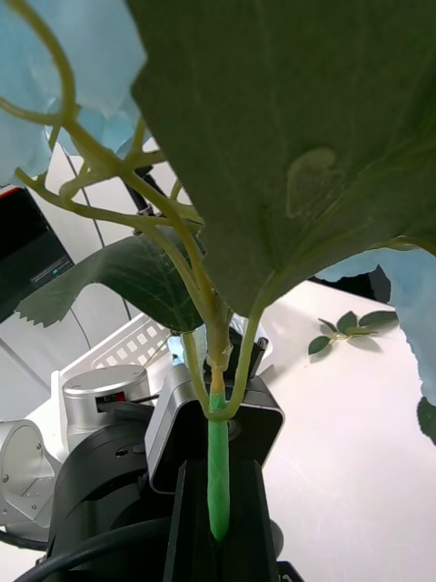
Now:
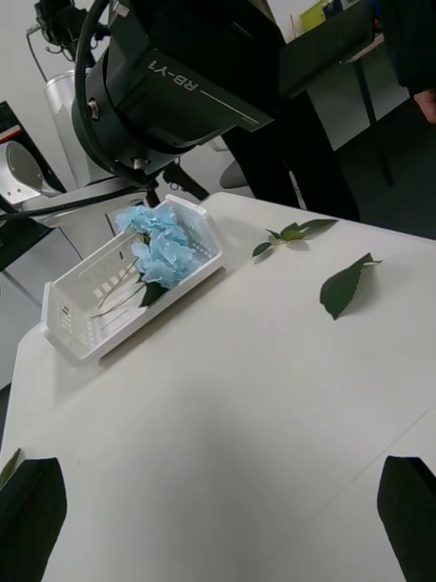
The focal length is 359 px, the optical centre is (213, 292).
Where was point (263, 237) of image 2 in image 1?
[315, 328]
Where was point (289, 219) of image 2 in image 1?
[344, 307]
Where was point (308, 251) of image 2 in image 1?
[379, 351]
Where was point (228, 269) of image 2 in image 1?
[277, 367]
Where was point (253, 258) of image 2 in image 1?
[310, 356]
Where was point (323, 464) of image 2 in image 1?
out of view
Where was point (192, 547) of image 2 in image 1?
out of view
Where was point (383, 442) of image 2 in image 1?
out of view
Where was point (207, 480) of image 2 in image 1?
out of view
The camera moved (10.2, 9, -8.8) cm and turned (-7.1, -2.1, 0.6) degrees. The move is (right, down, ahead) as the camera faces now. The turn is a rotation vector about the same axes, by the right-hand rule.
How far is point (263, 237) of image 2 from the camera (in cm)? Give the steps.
Match in image 1: (315, 328)
Lens distortion: small
Without the rotation = (315, 328) rotated by (7.1, 2.1, -0.6) degrees = (329, 282)
Parallax in x = 329 - 263 = 66 px
Pixels from centre = 329 - 213 = 116 px
Depth = (focal length × move right - pixels from centre × move ahead) / parallax = (359 × 10.2 - 116 × (-8.8)) / 66 = (3661.8 - (-1020.8)) / 66 = 4682.6 / 66 = 70.9 cm
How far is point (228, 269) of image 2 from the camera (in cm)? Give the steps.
Match in image 1: (277, 367)
Lens distortion: small
Without the rotation = (277, 367) rotated by (7.1, 2.1, -0.6) degrees = (290, 321)
Parallax in x = 290 - 228 = 62 px
Pixels from centre = 290 - 213 = 77 px
Depth = (focal length × move right - pixels from centre × move ahead) / parallax = (359 × 10.2 - 77 × (-8.8)) / 62 = (3661.8 - (-677.6)) / 62 = 4339.4 / 62 = 70.0 cm
